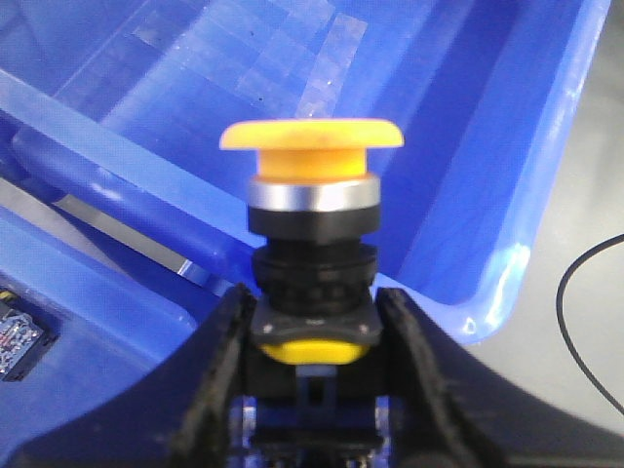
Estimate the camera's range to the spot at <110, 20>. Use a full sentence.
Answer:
Along the camera's viewing axis, the spot at <110, 20> is 42.3cm out.
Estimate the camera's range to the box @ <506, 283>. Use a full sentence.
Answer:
From where the picture was taken, the box @ <506, 283> is about 20.1cm away.
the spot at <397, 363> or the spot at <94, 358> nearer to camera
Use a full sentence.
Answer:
Between the spot at <397, 363> and the spot at <94, 358>, the lens is nearest to the spot at <397, 363>.
